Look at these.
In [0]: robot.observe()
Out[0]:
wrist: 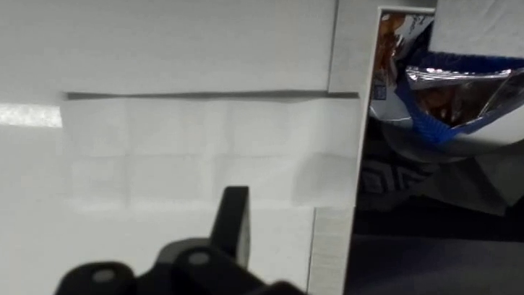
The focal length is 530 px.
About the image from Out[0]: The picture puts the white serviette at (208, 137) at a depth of 233mm.
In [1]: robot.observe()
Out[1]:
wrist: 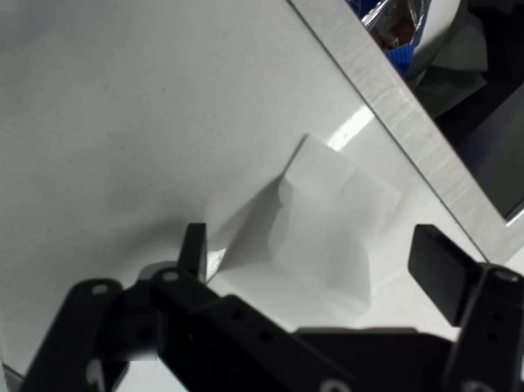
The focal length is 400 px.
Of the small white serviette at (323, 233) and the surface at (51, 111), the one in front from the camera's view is the surface at (51, 111).
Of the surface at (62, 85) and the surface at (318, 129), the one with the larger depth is the surface at (318, 129).
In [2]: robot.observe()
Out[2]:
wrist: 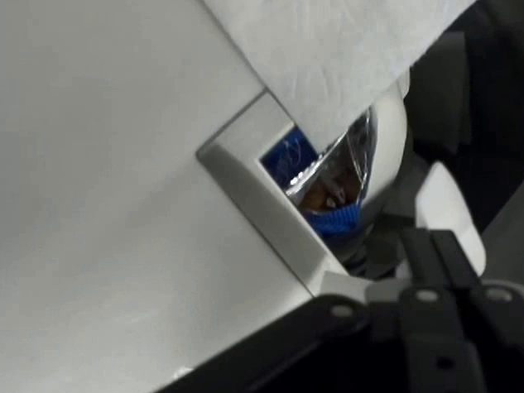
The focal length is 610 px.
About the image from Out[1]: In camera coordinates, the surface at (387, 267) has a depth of 192mm.
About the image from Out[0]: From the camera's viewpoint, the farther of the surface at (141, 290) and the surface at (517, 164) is the surface at (517, 164).
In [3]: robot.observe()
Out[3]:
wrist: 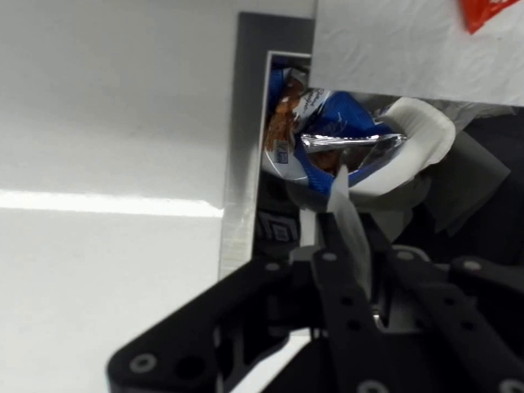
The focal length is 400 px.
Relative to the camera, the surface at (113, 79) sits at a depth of 204mm.
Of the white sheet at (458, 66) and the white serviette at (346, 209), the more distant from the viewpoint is the white sheet.
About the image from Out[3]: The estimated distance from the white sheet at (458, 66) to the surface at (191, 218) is 168mm.
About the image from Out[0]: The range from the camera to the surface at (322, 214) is 245mm.
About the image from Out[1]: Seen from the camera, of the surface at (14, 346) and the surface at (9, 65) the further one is the surface at (14, 346).
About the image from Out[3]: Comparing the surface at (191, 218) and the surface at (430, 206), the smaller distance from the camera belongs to the surface at (191, 218).
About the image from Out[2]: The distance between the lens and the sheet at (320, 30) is 243mm.
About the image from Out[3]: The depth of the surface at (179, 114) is 212mm.
